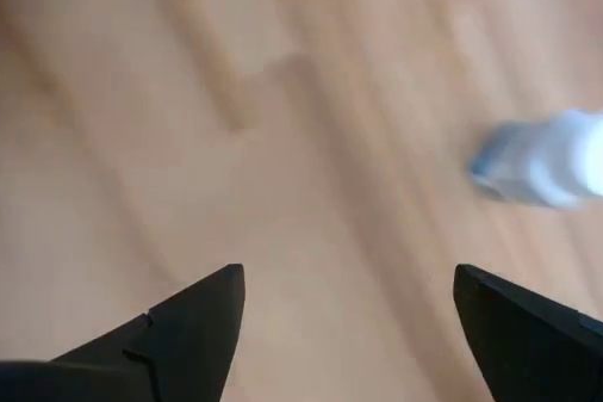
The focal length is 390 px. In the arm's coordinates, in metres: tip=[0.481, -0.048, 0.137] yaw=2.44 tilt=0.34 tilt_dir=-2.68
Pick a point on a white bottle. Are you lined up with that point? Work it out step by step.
White bottle: at (565, 160)
Going straight down, the gripper lands at: (305, 230)
Gap right in the picture: about 0.123 m
Gap up in the picture: about 0.041 m
Picture right, in the arm's axes = (cos(yaw), sin(yaw)) = (cos(2.44), sin(2.44)) = (-0.764, 0.645)
Picture up, in the arm's axes = (-sin(yaw), cos(yaw)) = (-0.645, -0.764)
Move = gap right * picture right + gap up * picture up = 0.123 * (-0.764, 0.645) + 0.041 * (-0.645, -0.764) = (-0.120, 0.048) m
New position = tip + move = (0.481, -0.048) + (-0.120, 0.048) = (0.361, 0.000) m
Distance to move = sqrt((-0.120)^2 + 0.048^2) = 0.129 m
Lined up (within 0.02 m)? 0.129 >= 0.02, so no
